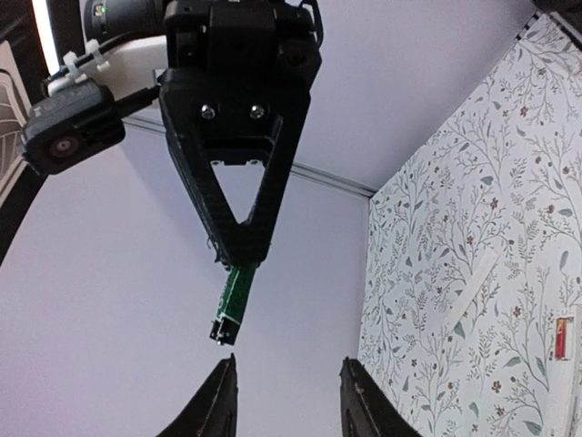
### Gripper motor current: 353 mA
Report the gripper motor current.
The gripper motor current is 353 mA.

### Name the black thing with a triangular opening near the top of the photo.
It is a robot gripper.

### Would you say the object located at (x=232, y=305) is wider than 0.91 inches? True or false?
false

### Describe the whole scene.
A black robot gripper with a small camera module beside it reaches in from the top, holding a slim object. Beside it is a surface covered with a leafy floral pattern, with a few narrow items on it, and plain pale walls fill the rest of the view. The dark finger tips of another gripper show at the bottom edge.

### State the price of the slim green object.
Can't tell from the photo.

